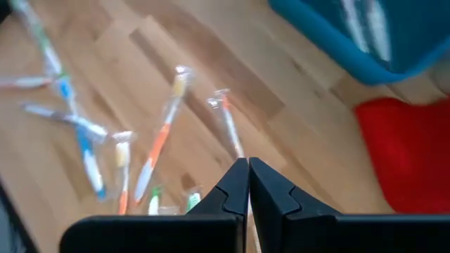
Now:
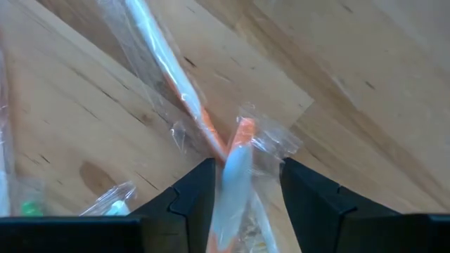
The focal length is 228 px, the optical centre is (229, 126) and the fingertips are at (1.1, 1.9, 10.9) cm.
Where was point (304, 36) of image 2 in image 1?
[284, 137]
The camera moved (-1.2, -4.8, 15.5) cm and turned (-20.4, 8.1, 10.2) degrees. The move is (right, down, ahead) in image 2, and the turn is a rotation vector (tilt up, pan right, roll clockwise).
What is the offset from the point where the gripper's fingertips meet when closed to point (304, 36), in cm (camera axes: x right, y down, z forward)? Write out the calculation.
In image 1: (284, 137)
Lens distortion: small
With the camera's turn undone = (284, 137) rotated by (20.4, -8.1, -10.2) degrees = (246, 47)
Disparity in x = 246 − 304 = -58 px
Pixels from centre = 246 − 229 = 17 px
Depth = (focal length × move right − pixels from centre × move ahead) / disparity = (228 × (-1.2) − 17 × 15.5) / (-58) = (-273.6 − 263.5) / (-58) = -537.1 / (-58) = 9.3 cm
Right of the camera = (x − centre x) × depth / focal length = (304 − 229) × 9.3 / 228 = 3.1 cm
Down from the camera = (y − centre y) × depth / focal length = (36 − 126) × 9.3 / 228 = -3.7 cm
Offset = (right, down, depth) − fingertips = (3.1, -3.7, 9.3) − (1.1, 1.9, 10.9) = (2.0, -5.6, -1.6) cm
If I closed now, would that point be between the fingertips? no
